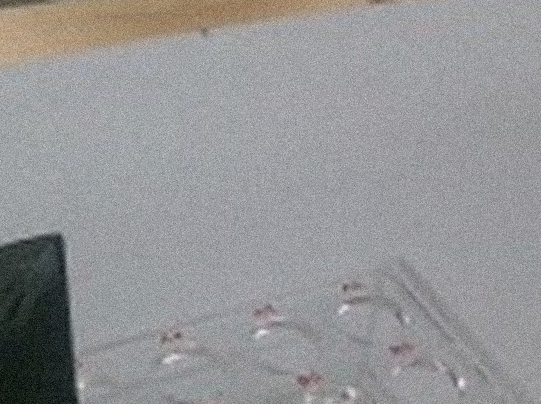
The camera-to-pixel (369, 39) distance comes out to 50.2 cm.
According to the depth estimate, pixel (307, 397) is 19.9 cm from the camera.
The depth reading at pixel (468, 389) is 20.2 cm.
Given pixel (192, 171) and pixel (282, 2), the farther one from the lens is pixel (282, 2).
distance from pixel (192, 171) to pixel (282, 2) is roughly 22.1 cm
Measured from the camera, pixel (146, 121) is 41.6 cm away.
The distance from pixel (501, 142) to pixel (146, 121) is 16.7 cm.
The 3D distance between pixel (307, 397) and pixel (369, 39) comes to 33.5 cm.
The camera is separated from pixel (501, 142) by 42.7 cm.
